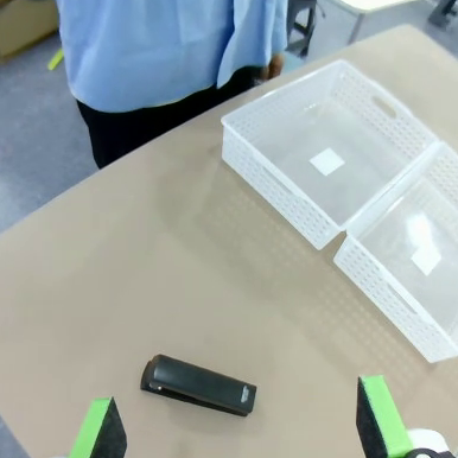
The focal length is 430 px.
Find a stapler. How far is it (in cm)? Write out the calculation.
Pixel: (198, 387)
Endpoints: (143, 370), (254, 400)
Apparent size = sqrt((254 - 143)^2 + (400 - 370)^2) = 115 px
Physical size ≈ 11.7 cm
Depth = focal length * physical size / apparent size = 430 * 11.7 / 115 = 43.7 cm
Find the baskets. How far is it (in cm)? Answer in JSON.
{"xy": [269, 186], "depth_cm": 54.8}
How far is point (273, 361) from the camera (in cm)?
48.7
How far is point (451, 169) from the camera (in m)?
0.601
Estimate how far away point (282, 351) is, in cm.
49.3
